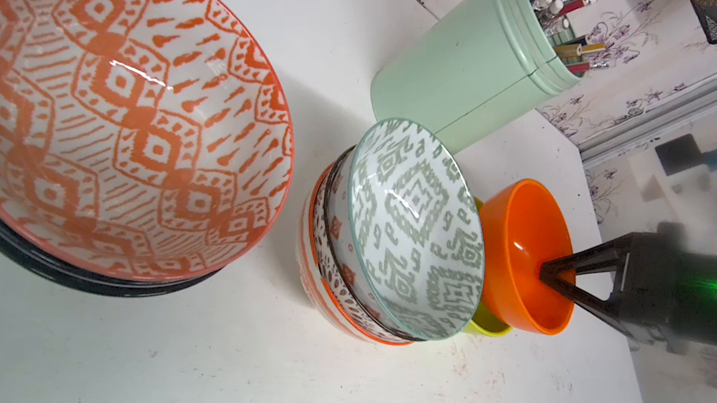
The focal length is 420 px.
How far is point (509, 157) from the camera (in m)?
0.579
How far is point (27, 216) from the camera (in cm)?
12.9
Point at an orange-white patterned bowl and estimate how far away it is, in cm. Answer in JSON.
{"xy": [111, 108], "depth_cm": 18.6}
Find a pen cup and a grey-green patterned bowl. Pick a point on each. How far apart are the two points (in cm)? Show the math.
Pen cup: at (482, 69), depth ≈ 32.1 cm
Grey-green patterned bowl: at (407, 241), depth ≈ 28.9 cm
Offset across the image ≈ 13.5 cm
Depth offset = 32.1 - 28.9 = 3.2 cm
Distance = √(offset across the image² + depth offset²) = √(13.5² + 3.2²) = 13.9 cm
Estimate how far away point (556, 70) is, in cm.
30.5
